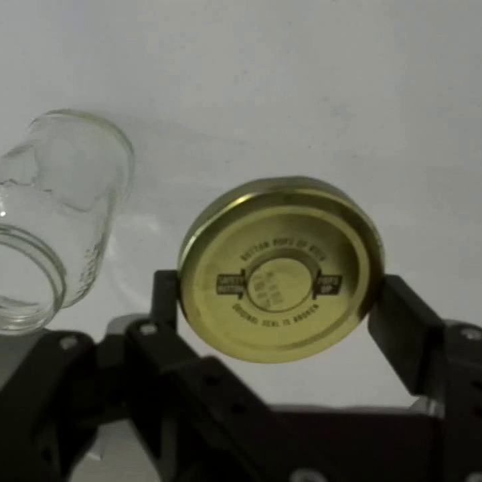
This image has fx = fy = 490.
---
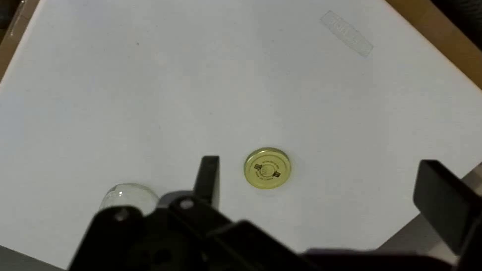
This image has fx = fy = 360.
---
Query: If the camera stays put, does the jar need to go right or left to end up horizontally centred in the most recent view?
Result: right
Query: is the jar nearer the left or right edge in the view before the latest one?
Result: left
